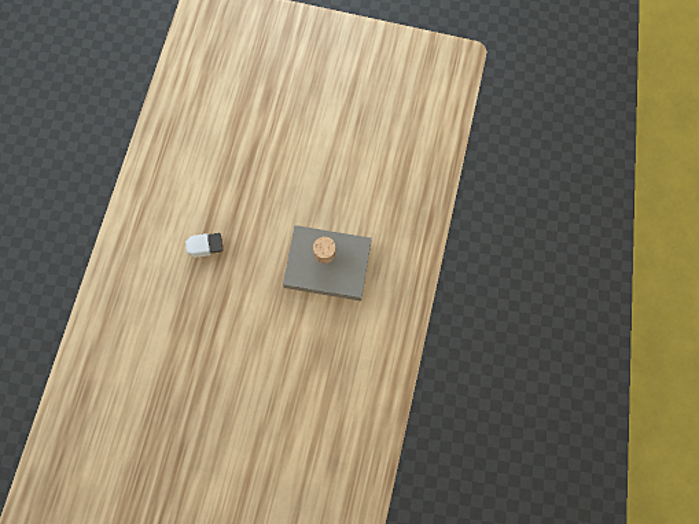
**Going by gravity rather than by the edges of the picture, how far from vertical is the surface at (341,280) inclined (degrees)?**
90

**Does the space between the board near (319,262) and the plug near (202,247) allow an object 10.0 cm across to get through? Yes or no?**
No.

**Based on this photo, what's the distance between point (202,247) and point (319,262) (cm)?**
11.6

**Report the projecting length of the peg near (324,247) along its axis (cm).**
2.2

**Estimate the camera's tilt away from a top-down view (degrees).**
13

